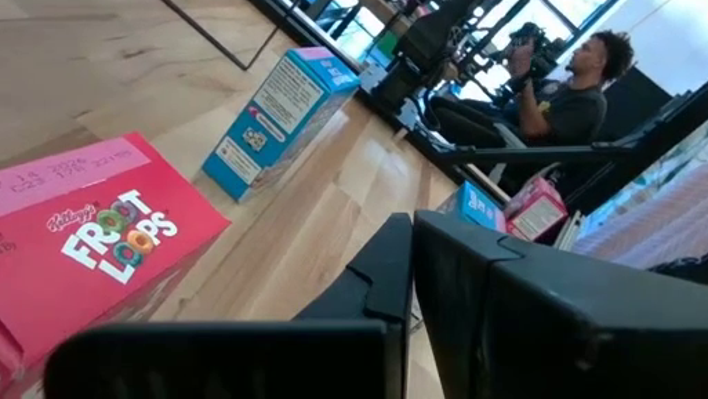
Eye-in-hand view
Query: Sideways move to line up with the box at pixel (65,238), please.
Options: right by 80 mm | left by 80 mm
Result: left by 80 mm
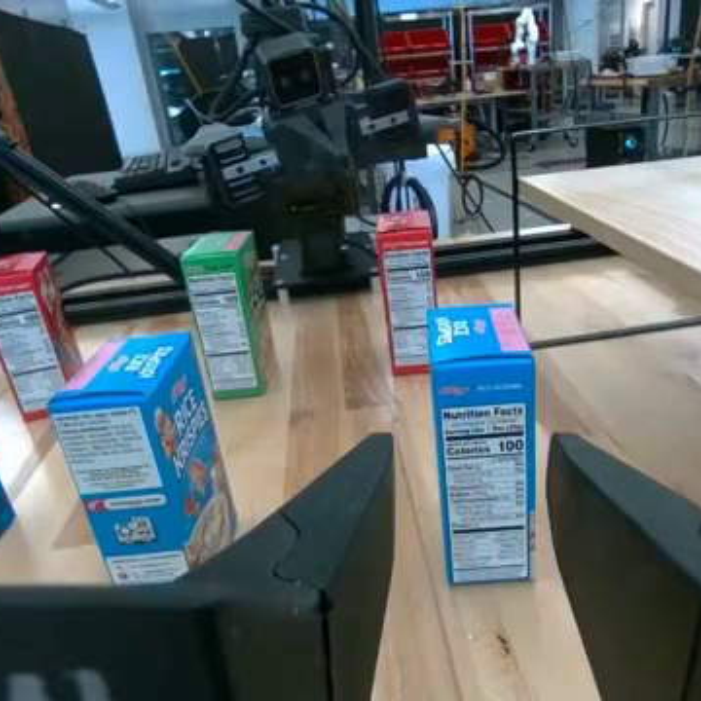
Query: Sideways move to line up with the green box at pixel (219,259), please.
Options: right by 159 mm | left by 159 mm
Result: left by 159 mm
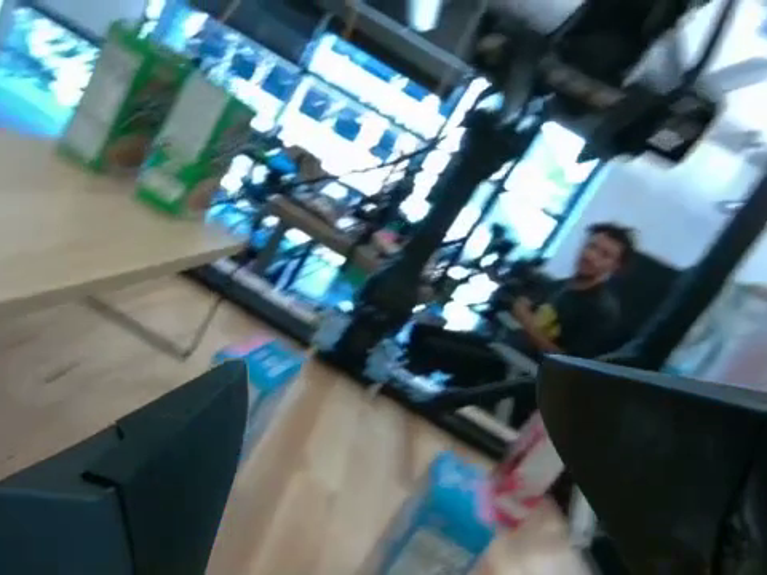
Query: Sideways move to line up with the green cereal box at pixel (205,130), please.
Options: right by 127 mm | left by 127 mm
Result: left by 127 mm
